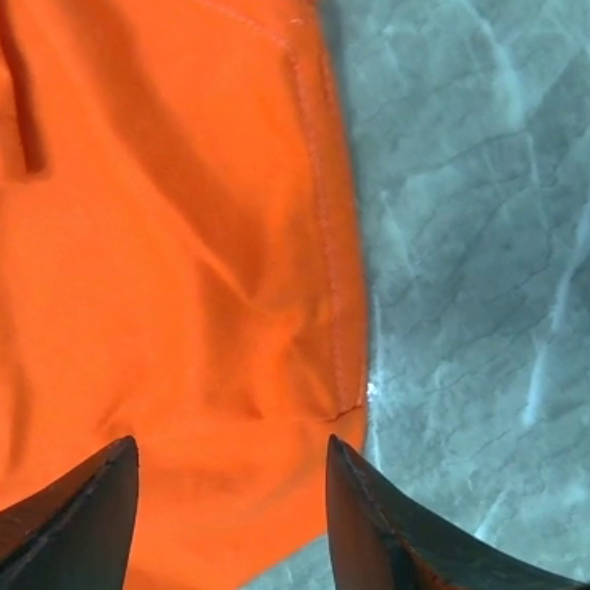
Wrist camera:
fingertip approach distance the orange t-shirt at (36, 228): 8.4 cm
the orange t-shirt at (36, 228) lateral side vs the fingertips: left
